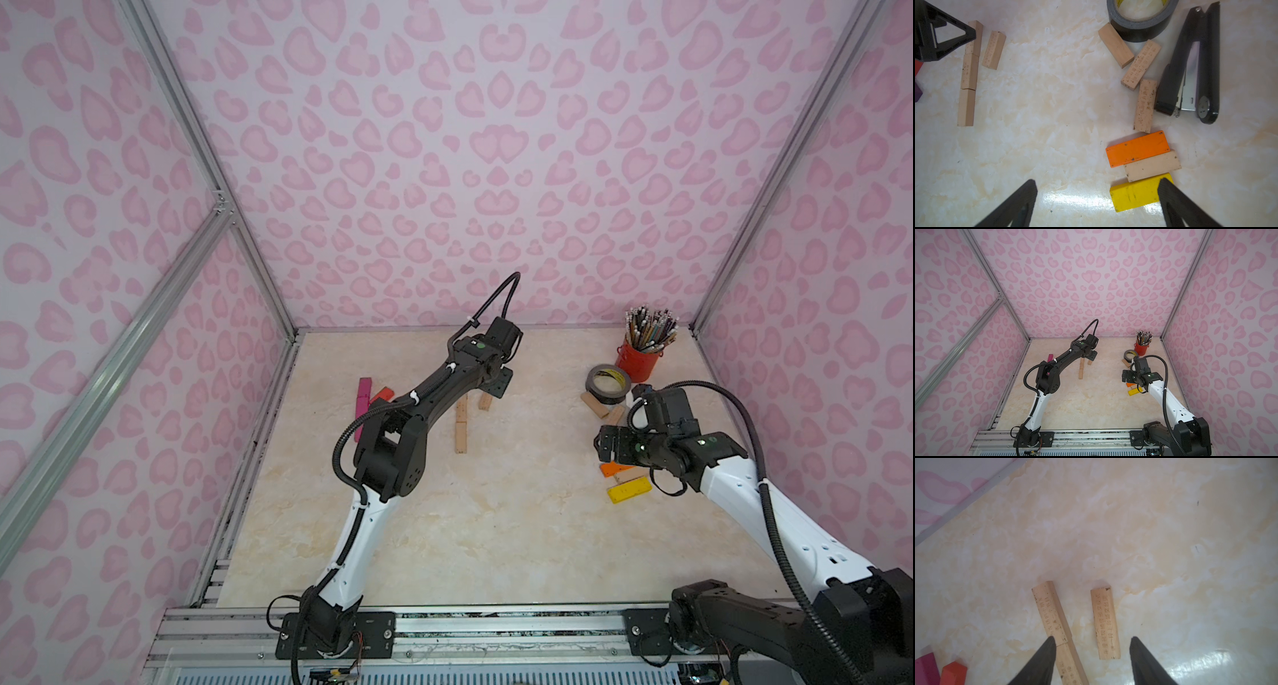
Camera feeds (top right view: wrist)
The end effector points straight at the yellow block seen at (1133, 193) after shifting 0.054 m to the right and 0.091 m down.
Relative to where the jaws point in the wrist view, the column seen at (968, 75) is 0.034 m up.
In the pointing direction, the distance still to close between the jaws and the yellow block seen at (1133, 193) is 0.054 m.
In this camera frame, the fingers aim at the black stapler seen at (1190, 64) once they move up.
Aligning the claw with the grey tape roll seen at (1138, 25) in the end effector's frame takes 0.064 m to the right and 0.113 m up.
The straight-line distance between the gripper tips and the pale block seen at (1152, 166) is 0.122 m.
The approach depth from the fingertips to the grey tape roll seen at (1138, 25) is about 0.165 m.
